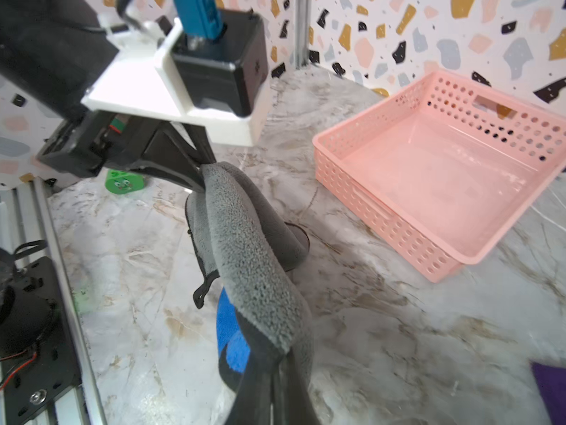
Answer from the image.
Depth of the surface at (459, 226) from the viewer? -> 37.5 centimetres
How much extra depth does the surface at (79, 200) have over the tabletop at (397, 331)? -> 13.3 centimetres
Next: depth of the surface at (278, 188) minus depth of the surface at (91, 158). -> 30.5 centimetres
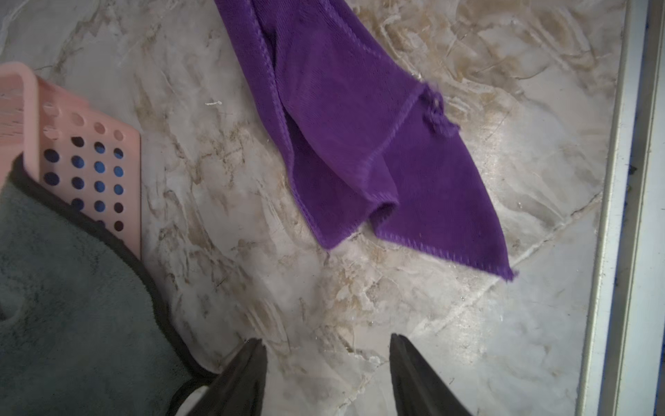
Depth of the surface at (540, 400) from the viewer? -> 16.0 centimetres
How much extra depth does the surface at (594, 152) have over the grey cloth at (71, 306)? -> 3.7 centimetres
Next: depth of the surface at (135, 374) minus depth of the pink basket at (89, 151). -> -2.3 centimetres
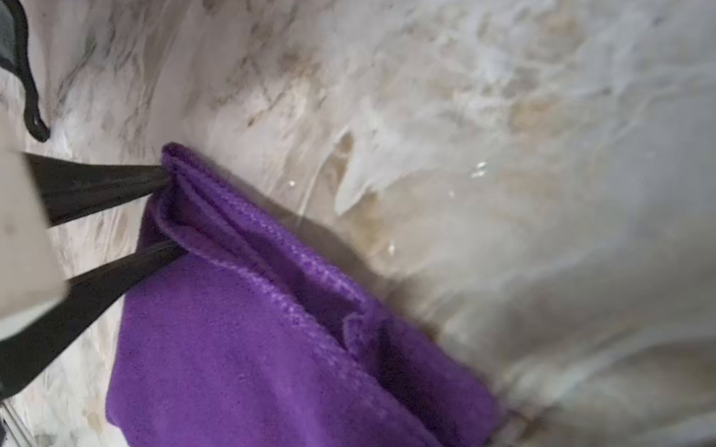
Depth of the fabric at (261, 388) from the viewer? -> 14.6 centimetres
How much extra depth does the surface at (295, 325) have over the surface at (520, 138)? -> 3.0 centimetres
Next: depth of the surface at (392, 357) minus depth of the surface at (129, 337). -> -7.6 centimetres
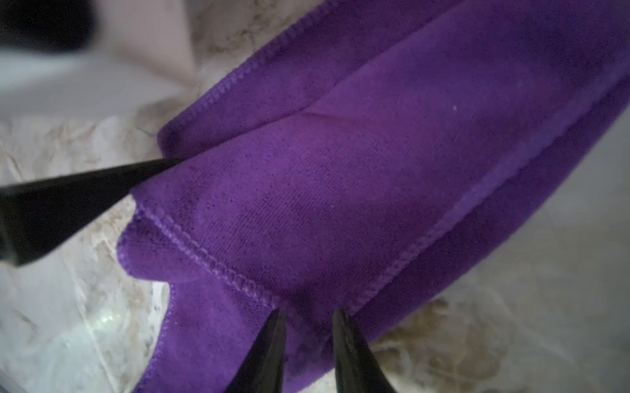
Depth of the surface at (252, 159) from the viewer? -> 9.8 centimetres
